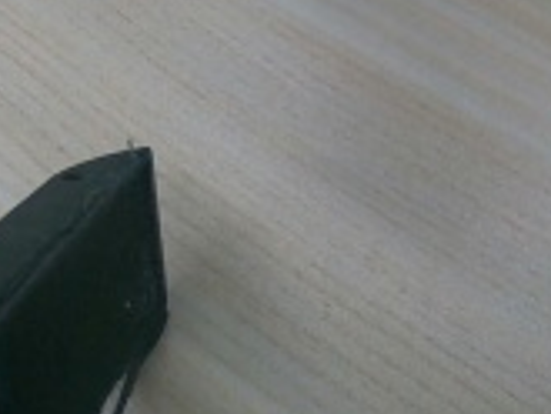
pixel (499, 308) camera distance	0.099 m
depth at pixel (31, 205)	0.077 m
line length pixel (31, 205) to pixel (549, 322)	0.067 m
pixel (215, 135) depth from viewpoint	0.116 m
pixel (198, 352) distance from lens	0.103 m
